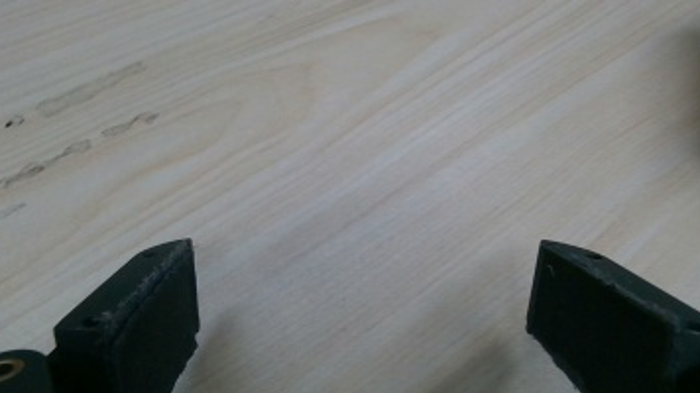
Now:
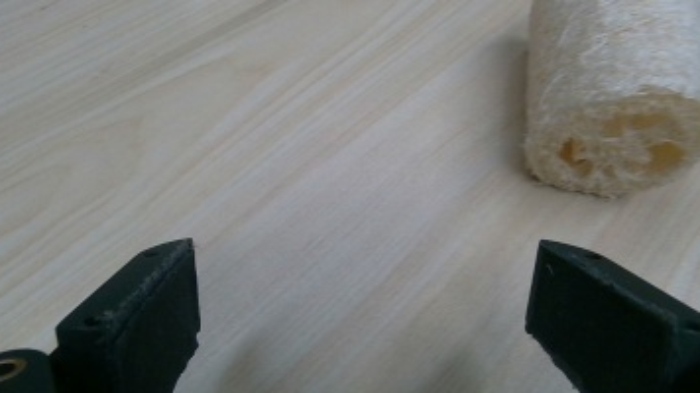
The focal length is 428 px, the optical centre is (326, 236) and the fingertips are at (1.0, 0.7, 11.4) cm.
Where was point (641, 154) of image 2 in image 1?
out of view
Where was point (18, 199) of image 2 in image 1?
[192, 128]
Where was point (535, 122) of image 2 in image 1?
out of view
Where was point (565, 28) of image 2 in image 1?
out of view
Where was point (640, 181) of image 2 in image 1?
out of view
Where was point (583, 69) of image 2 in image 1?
out of view
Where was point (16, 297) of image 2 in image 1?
[194, 222]
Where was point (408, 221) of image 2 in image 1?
[597, 200]
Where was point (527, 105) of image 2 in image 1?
out of view
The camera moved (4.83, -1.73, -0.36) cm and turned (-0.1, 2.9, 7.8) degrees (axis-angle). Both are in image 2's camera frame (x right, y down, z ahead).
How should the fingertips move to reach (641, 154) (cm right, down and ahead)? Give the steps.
In image 1: out of view, so can't triangulate
Depth by eye ≈ 11.9 cm
Right of the camera = (x − centre x) × depth ÷ focal length = (641 − 326) × 11.9 ÷ 428 = 8.8 cm
Down from the camera = (y − centre y) × depth ÷ focal length = (154 − 236) × 11.9 ÷ 428 = -2.3 cm
From the fingertips = (right, down, depth) − fingertips = (8.8, -2.3, 11.9) − (1.0, 0.7, 11.4) = (7.8, -3.0, 0.5) cm
Between the fingers? no
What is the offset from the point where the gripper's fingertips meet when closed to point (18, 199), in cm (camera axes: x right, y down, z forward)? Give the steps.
In image 1: (192, 128)
Lens distortion: small
With the camera's turn undone = (192, 128) rotated by (0.1, -2.9, -7.8) degrees = (154, 146)
Parallax in x = 154 − 18 = 136 px
Pixels from centre = 154 − 326 = -172 px
Depth = (focal length × move right − pixels from centre × move ahead) ÷ parallax = (428 × 4.83 − (-172) × (-0.36)) ÷ 136 = (2067.24 − 61.92) ÷ 136 = 2005.32 ÷ 136 = 14.7 cm
Right of the camera = (x − centre x) × depth ÷ focal length = (18 − 326) × 14.7 ÷ 428 = -10.6 cm
Down from the camera = (y − centre y) × depth ÷ focal length = (199 − 236) × 14.7 ÷ 428 = -1.3 cm
From the fingertips = (right, down, depth) − fingertips = (-10.6, -1.3, 14.7) − (1.0, 0.7, 11.4) = (-11.6, -2.0, 3.3) cm
Between the fingers? no
